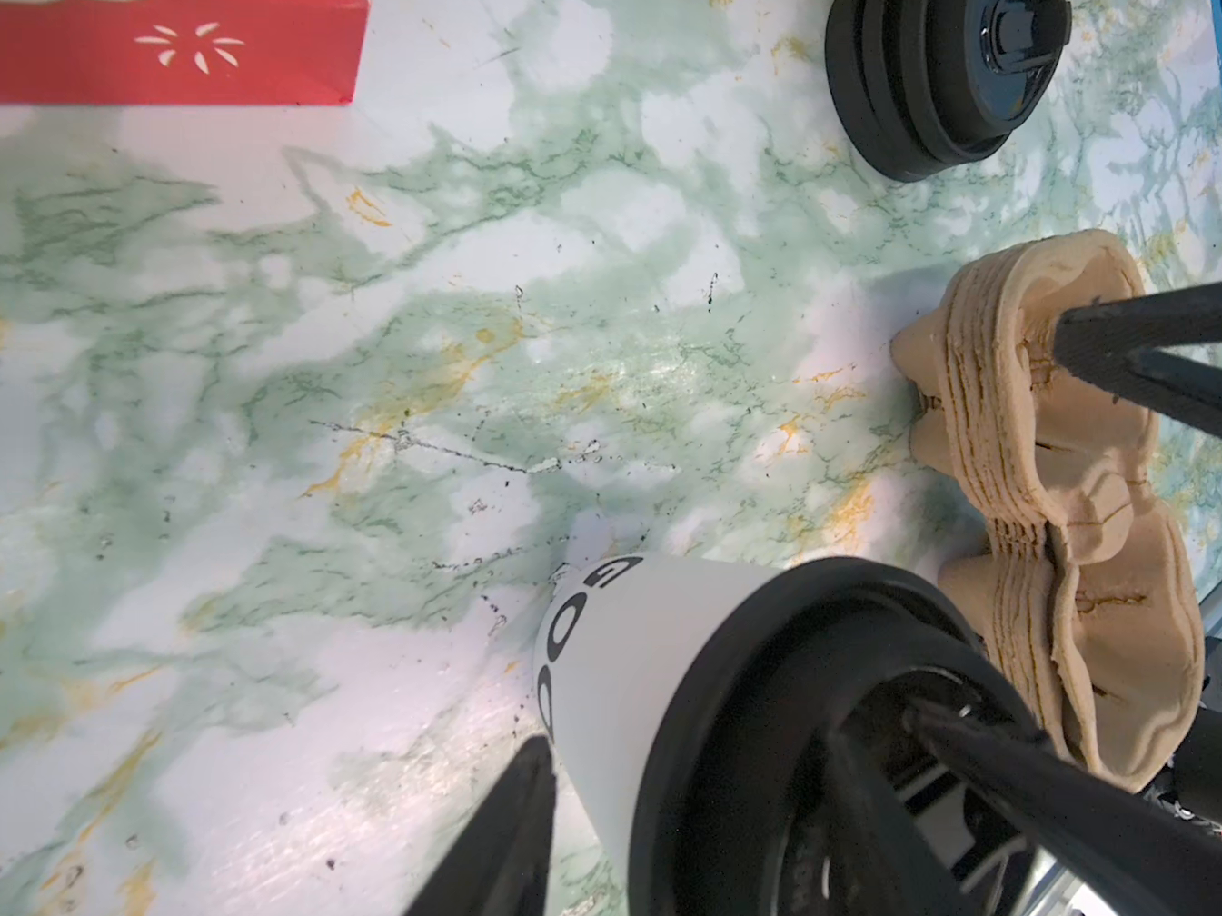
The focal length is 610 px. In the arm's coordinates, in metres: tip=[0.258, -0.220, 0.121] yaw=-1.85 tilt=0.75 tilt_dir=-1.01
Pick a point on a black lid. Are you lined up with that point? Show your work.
Black lid: at (718, 658)
Going straight down, the gripper lands at: (658, 753)
Error right in the picture ≈ 0.012 m
Error up in the picture ≈ 0.013 m
Picture right, in the arm's axes = (cos(yaw), sin(yaw)) = (cos(-1.85), sin(-1.85)) = (-0.276, -0.961)
Picture up, in the arm's axes = (-sin(yaw), cos(yaw)) = (0.961, -0.276)
Move = error right · picture right + error up · picture up = 0.012 · (-0.276, -0.961) + 0.013 · (0.961, -0.276) = (0.009, -0.015) m
Goal = tip + move = (0.258, -0.220) + (0.009, -0.015) = (0.267, -0.235) m
Length of the move = √(0.009² + (-0.015)²) = 0.017 m
Lined up (within 0.02 m)? 0.017 < 0.02, so yes
